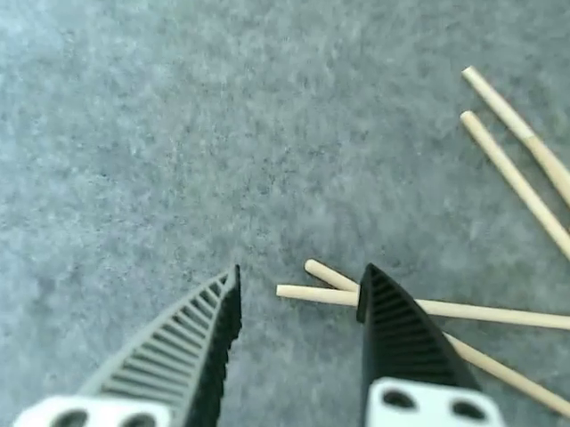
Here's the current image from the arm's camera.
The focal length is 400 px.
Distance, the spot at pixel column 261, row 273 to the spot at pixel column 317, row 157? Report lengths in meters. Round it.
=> It's about 0.06 m.
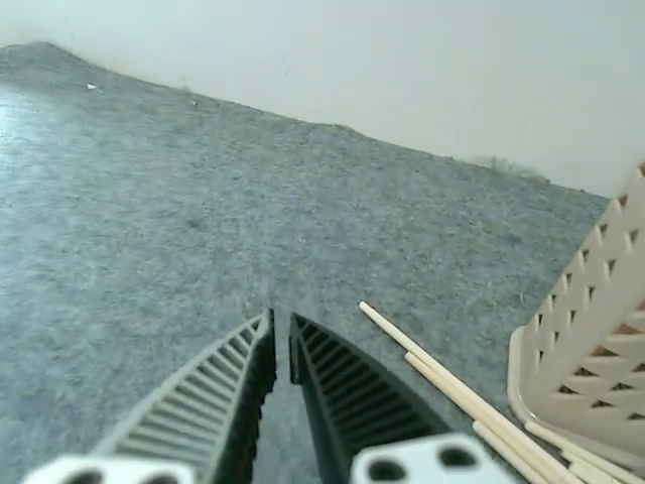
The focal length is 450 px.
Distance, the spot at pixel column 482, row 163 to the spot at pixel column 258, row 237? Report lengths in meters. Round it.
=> It's about 0.26 m.
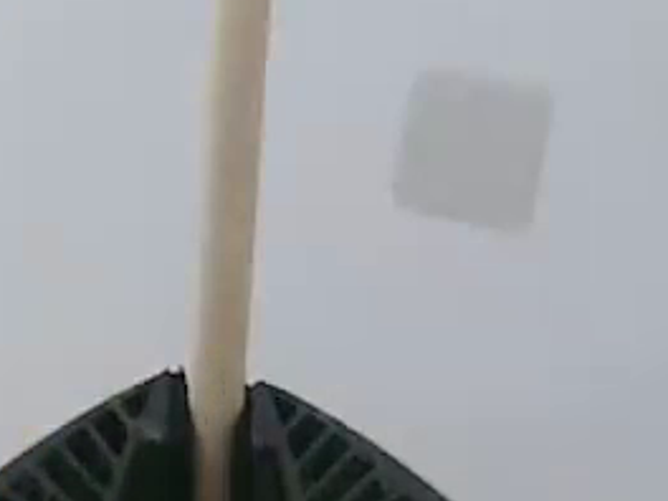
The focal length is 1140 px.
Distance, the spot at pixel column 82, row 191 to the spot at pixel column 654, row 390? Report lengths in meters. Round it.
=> It's about 0.23 m.
